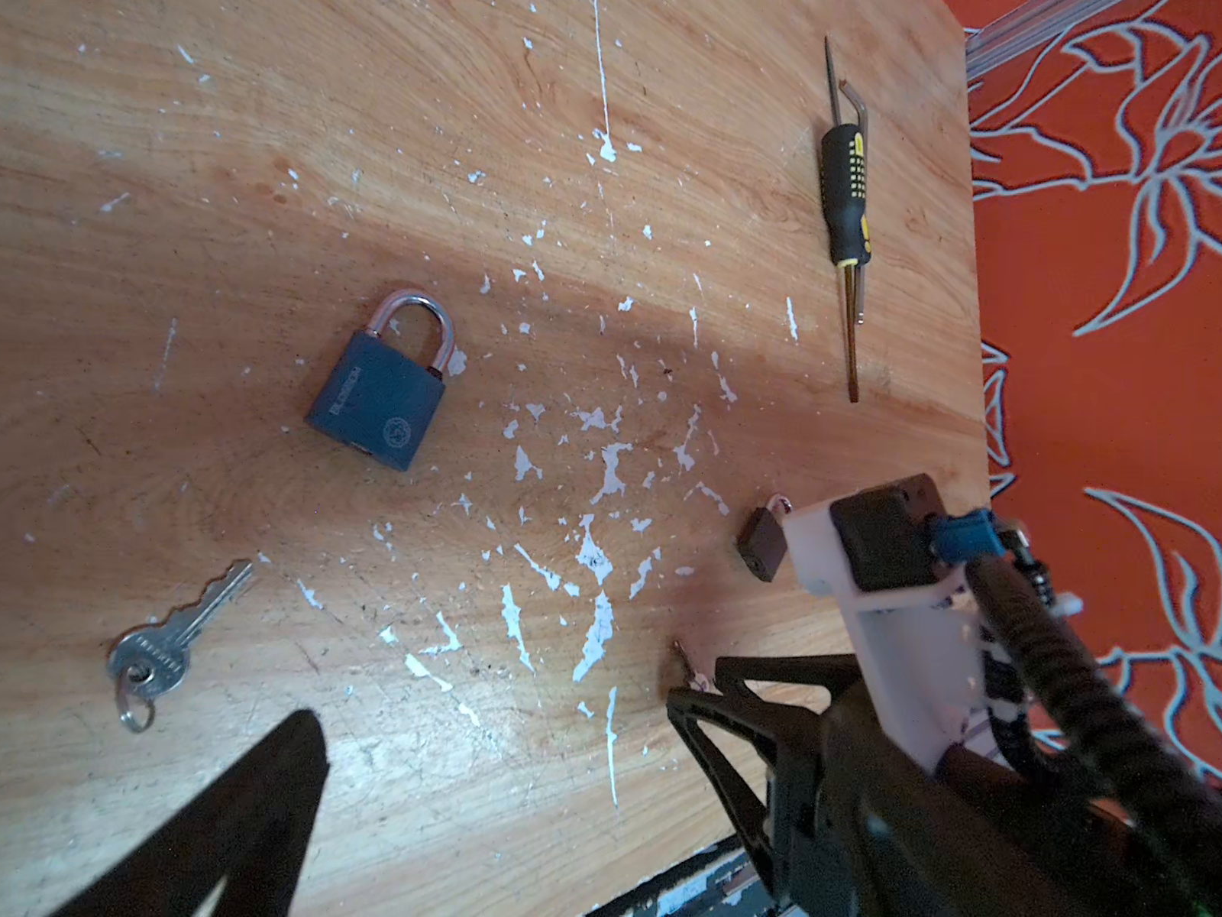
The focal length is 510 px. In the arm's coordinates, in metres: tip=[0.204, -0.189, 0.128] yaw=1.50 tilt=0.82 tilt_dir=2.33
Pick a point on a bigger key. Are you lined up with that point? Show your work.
Bigger key: pixel (175, 635)
Where the gripper would land if it went straight down: (377, 618)
Error right in the image ≈ -0.060 m
Error up in the image ≈ 0.003 m
Image right, in the arm's axes = (cos(yaw), sin(yaw)) = (cos(1.50), sin(1.50)) = (0.071, 0.997)
Image up, in the arm's axes = (-sin(yaw), cos(yaw)) = (-0.997, 0.071)
Move = error right * image right + error up * image up = -0.060 * (0.071, 0.997) + 0.003 * (-0.997, 0.071) = (-0.007, -0.060) m
Goal = tip + move = (0.204, -0.189) + (-0.007, -0.060) = (0.197, -0.249) m
Distance to move = sqrt((-0.007)^2 + (-0.060)^2) = 0.060 m
Lined up (within 0.02 m)? 0.060 >= 0.02, so no
